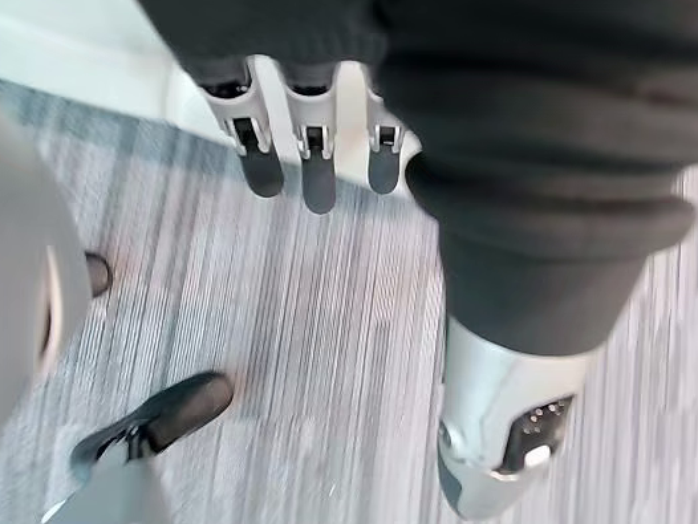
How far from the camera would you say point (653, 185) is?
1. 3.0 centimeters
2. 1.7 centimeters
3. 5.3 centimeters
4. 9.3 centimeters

4

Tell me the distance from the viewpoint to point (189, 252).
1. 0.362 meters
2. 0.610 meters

2

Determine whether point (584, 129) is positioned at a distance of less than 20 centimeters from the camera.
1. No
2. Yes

2

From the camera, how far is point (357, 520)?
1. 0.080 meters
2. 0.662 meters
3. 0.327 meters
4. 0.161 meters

2

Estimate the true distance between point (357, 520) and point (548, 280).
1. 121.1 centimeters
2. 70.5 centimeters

2

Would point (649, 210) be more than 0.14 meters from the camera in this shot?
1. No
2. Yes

1

